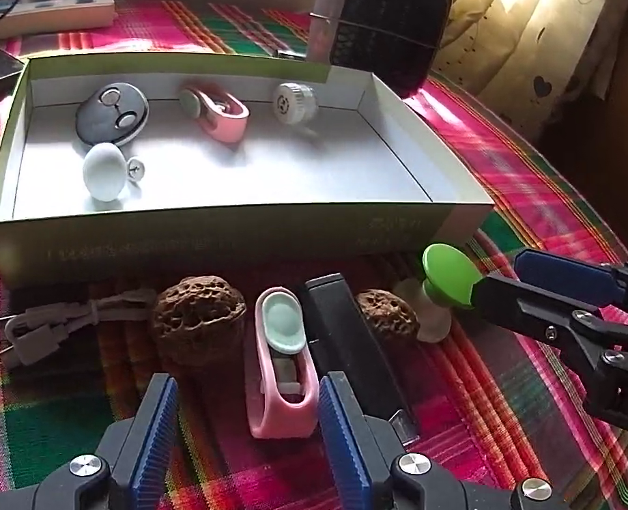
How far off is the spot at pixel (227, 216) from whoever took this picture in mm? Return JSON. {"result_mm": 146}
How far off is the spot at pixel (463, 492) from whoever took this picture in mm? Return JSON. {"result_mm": 67}
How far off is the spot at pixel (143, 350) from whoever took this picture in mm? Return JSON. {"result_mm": 134}
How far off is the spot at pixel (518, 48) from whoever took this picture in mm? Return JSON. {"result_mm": 706}
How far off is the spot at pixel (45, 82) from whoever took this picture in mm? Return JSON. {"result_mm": 197}
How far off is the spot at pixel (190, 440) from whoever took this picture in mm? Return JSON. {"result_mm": 120}
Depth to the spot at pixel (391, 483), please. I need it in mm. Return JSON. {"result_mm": 73}
